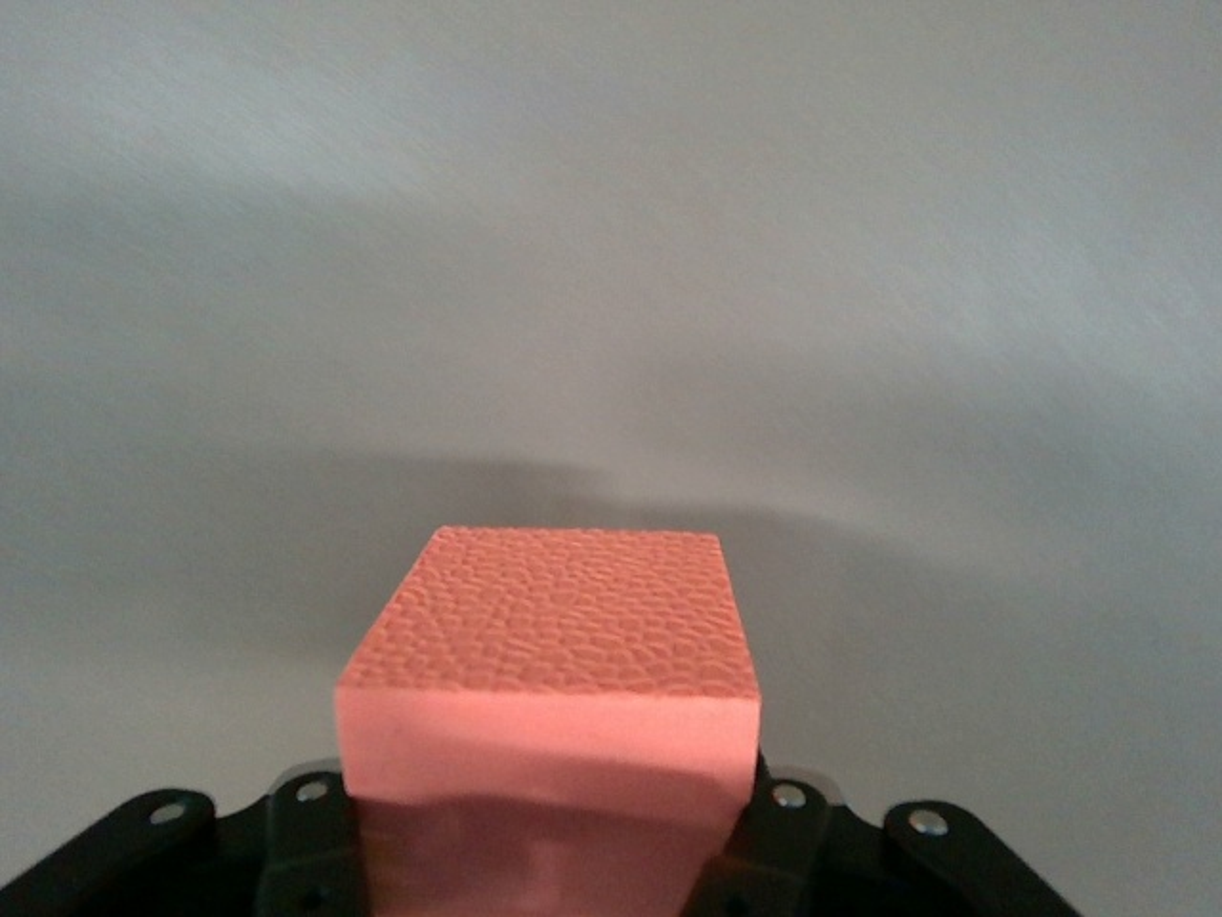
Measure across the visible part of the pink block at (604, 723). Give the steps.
True size ≈ 5.9 cm
Edges: (338, 720), (756, 726)
Apparent size = sqrt((756 - 338)^2 + (726 - 720)^2) = 418 px
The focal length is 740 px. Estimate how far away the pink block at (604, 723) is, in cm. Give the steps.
Depth = focal length * true size / apparent size = 740 * 5.9 / 418 = 10.4 cm
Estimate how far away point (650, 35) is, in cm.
18.8
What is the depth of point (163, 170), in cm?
19.9
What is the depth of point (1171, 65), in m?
0.19
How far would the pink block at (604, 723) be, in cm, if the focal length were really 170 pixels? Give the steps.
Depth = focal length * true size / apparent size = 170 * 5.9 / 418 = 2.4 cm
